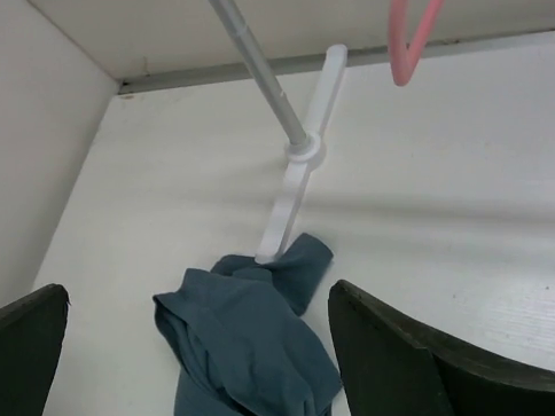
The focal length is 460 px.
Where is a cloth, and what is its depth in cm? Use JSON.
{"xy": [259, 377], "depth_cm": 50.1}
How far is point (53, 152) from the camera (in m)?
0.95
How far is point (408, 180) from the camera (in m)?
0.59
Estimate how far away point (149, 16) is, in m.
0.81
